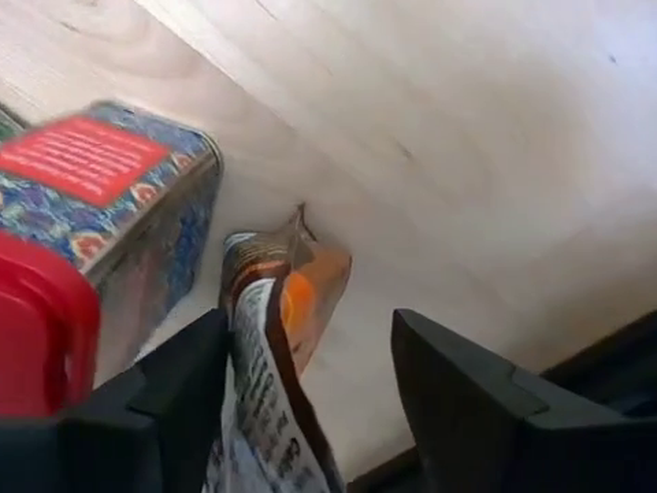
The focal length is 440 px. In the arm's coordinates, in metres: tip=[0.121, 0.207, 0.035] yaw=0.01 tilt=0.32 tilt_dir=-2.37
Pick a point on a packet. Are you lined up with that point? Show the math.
Packet: pixel (285, 273)
Where the gripper would land: (310, 322)
Gap right in the picture ≈ -0.007 m
Gap up in the picture ≈ 0.012 m
Picture right, in the arm's axes = (cos(yaw), sin(yaw)) = (cos(0.01), sin(0.01)) = (1.000, 0.010)
Picture up, in the arm's axes = (-sin(yaw), cos(yaw)) = (-0.010, 1.000)
Move = gap right * picture right + gap up * picture up = -0.007 * (1.000, 0.010) + 0.012 * (-0.010, 1.000) = (-0.007, 0.012) m
Target = tip + move = (0.121, 0.207) + (-0.007, 0.012) = (0.114, 0.219) m
Length of the move = sqrt((-0.007)^2 + 0.012^2) = 0.014 m
Lined up (within 0.02 m)? 0.014 < 0.02, so yes
